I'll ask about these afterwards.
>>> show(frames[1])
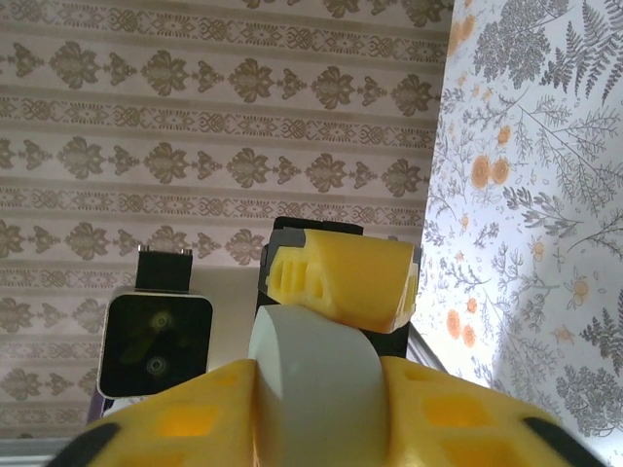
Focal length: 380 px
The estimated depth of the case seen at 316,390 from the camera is 3.0in.
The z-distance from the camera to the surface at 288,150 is 25.7in.
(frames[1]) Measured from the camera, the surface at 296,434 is 2.8in away.
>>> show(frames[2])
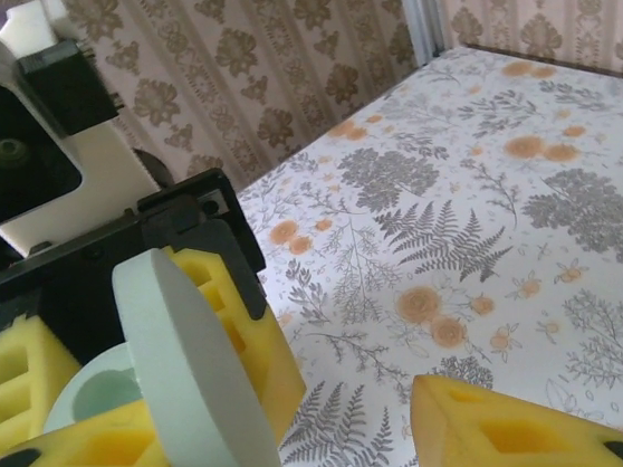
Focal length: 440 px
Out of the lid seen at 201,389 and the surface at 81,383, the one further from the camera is the surface at 81,383.
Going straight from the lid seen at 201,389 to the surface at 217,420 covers 0.2in.
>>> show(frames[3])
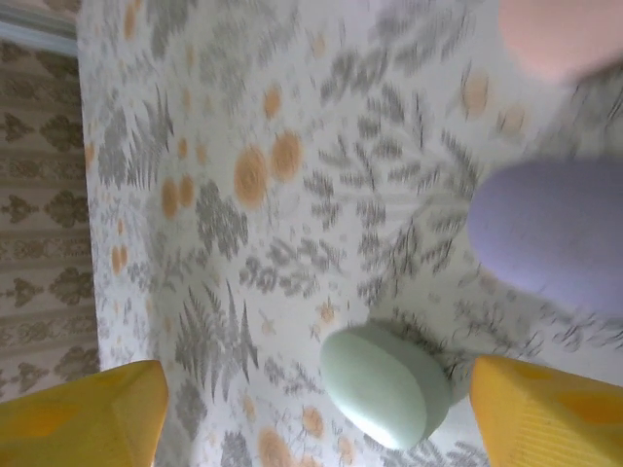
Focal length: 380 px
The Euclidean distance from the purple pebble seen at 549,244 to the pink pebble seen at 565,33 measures 2.3in.
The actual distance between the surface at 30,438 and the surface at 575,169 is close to 5.3in.
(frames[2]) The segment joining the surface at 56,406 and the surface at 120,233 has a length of 2.3in.
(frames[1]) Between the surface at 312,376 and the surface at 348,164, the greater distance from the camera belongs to the surface at 348,164.
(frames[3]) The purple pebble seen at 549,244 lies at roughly 4.1in from the camera.
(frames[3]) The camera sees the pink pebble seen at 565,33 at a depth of 4.0in.
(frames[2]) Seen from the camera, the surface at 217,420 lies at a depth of 2.5in.
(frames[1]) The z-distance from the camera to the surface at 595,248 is 11.5in.
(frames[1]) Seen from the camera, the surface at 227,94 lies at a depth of 24.4in.
